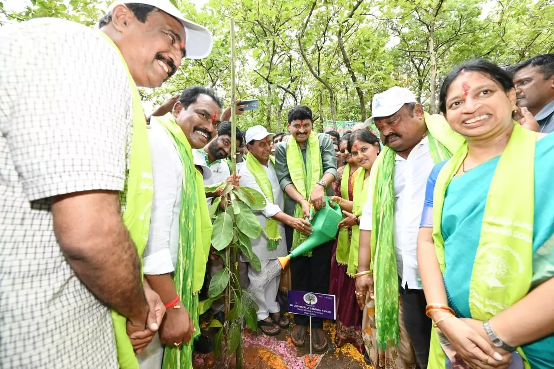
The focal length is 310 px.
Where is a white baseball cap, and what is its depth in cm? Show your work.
Pixel: (389, 102)
Edge pixels: (363, 122), (410, 91)
Span in the image = √((410 - 363)² + (122 - 91)²) = 56 px
Actual span ≈ 28.3 cm
Distance from the camera = focal length · actual span / span in the image = 310 · 28.3 / 56 = 156.7 cm
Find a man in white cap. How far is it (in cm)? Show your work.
Pixel: (271, 225)
Edge pixels: (258, 125), (275, 335)
Span in the image = √((275 - 258)² + (335 - 125)²) = 211 px
Actual span ≈ 155.7 cm
Distance from the camera = focal length · actual span / span in the image = 310 · 155.7 / 211 = 228.8 cm
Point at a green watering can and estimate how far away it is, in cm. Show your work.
Pixel: (320, 229)
Edge pixels: (284, 267), (339, 206)
Span in the image = √((339 - 284)² + (267 - 206)²) = 82 px
Actual span ≈ 52.5 cm
Distance from the camera = focal length · actual span / span in the image = 310 · 52.5 / 82 = 198.5 cm
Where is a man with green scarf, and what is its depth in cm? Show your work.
Pixel: (304, 193)
Edge pixels: (302, 107), (315, 349)
Span in the image = √((315 - 302)² + (349 - 107)²) = 242 px
Actual span ≈ 177.1 cm
Distance from the camera = focal length · actual span / span in the image = 310 · 177.1 / 242 = 226.9 cm
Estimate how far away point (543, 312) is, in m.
0.875
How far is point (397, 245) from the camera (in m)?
1.553
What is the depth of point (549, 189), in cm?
92.0
